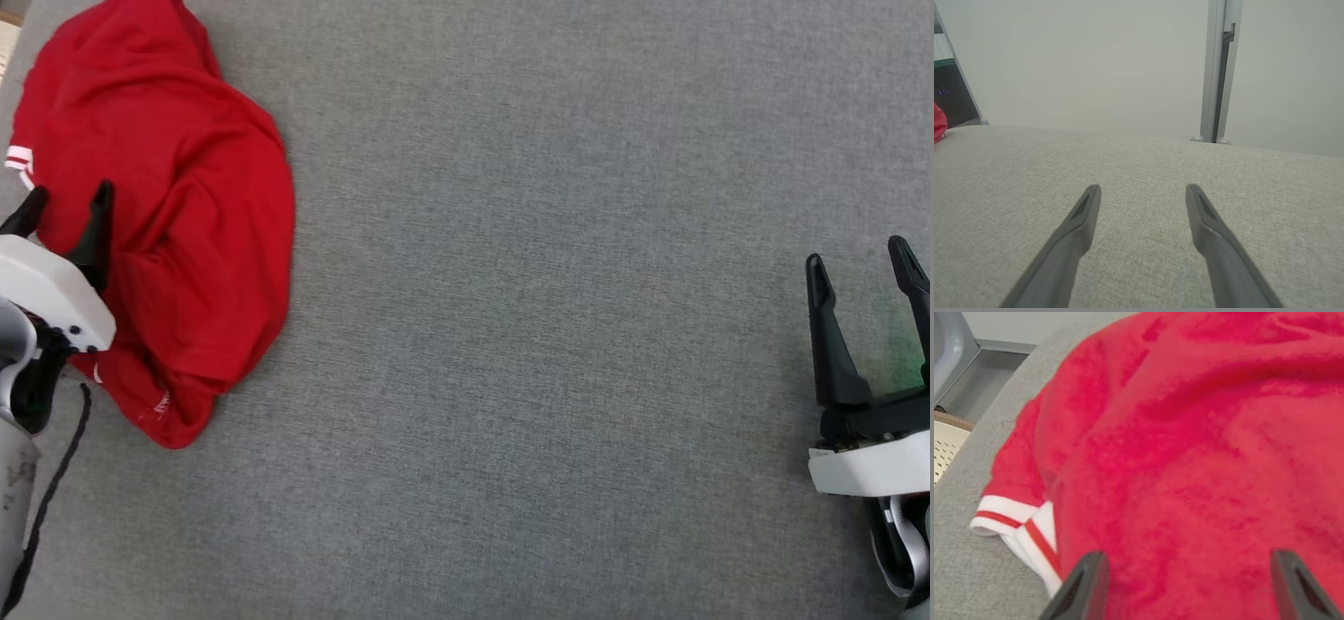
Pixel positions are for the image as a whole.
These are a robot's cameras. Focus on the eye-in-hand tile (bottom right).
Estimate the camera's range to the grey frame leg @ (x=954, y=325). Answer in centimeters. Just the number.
79.9
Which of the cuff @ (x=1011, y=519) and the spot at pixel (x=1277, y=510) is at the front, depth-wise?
spot at pixel (x=1277, y=510)
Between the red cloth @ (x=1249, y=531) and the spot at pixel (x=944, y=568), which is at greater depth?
spot at pixel (x=944, y=568)
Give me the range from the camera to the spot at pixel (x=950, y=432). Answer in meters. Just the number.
0.600
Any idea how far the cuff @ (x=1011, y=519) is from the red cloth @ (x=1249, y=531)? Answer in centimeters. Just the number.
9.5
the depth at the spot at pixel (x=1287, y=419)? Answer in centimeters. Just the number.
13.1
